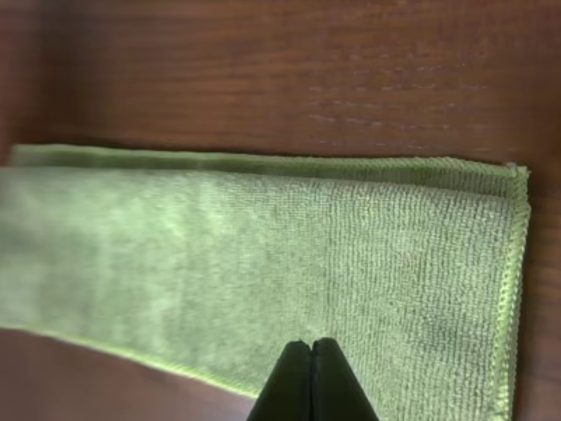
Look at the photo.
- What's the z-distance of the spot at pixel x=323, y=11 from the camera?
(A) 83 millimetres
(B) 298 millimetres
(C) 195 millimetres
(D) 127 millimetres
- C
- How far away does the spot at pixel x=346, y=98 sit from the point where this was shot?
(A) 709 millimetres
(B) 98 millimetres
(C) 190 millimetres
(D) 367 millimetres
- C
- What distance separates the spot at pixel x=476, y=109 from the camera?
(A) 164 millimetres
(B) 109 millimetres
- A
- checking depth order, the spot at pixel x=370, y=242 or the spot at pixel x=146, y=400 nearer the camera?
(A) the spot at pixel x=370, y=242
(B) the spot at pixel x=146, y=400
- A
